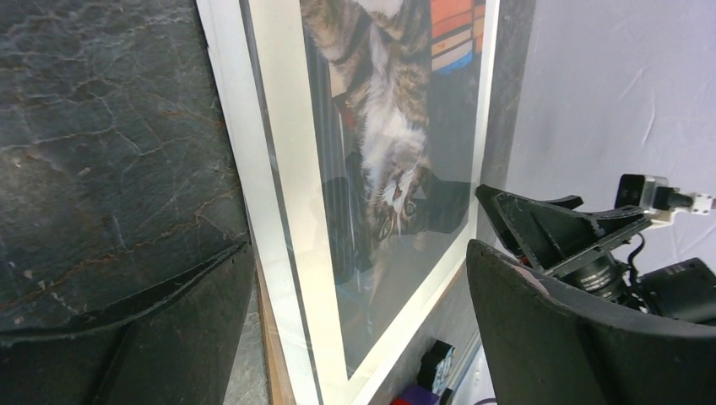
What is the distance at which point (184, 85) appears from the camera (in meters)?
0.112

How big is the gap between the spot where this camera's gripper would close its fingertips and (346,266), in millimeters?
71

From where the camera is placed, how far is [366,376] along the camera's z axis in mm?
279

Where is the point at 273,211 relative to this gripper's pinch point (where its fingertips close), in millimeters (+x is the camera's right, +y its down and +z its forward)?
(-37, -15, 6)

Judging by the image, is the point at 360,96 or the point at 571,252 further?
the point at 571,252

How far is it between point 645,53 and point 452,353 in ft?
1.471

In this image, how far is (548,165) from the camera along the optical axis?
56.0cm

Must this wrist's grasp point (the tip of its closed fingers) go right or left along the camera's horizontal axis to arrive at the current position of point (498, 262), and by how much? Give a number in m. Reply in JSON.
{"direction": "right", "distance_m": 0.044}

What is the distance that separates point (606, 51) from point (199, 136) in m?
0.551

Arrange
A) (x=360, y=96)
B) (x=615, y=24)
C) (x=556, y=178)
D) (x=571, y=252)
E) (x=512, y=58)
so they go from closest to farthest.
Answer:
(x=360, y=96), (x=571, y=252), (x=512, y=58), (x=615, y=24), (x=556, y=178)

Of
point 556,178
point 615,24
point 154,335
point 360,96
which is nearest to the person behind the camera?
point 154,335

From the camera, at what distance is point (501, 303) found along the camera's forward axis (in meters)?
0.110

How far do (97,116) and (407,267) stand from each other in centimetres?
24.2

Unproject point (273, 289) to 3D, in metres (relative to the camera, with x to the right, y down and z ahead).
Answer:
(-0.041, 0.040, 0.167)

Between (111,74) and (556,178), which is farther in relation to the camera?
(556,178)

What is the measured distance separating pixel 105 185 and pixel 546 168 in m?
0.585

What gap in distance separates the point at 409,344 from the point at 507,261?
265 mm

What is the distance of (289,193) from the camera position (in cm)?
16.1

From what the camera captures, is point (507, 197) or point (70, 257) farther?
point (507, 197)

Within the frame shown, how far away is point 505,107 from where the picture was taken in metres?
0.457

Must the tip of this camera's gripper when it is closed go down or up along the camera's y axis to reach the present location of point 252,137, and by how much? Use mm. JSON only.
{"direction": "up", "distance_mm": 44}

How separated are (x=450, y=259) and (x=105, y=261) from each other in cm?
34.4

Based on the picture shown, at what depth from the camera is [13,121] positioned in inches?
3.22

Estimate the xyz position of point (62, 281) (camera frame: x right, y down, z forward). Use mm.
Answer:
(-81, 21, 97)

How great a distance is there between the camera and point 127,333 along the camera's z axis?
0.225 feet

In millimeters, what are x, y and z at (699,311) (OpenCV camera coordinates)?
(291, 94, 314)

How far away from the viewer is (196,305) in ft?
0.317
